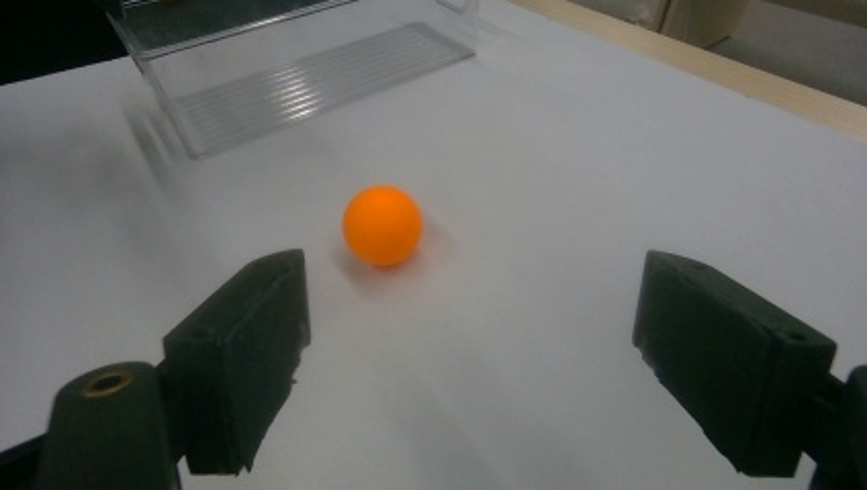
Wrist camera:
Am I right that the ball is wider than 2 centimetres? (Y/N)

Y

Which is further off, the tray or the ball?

tray

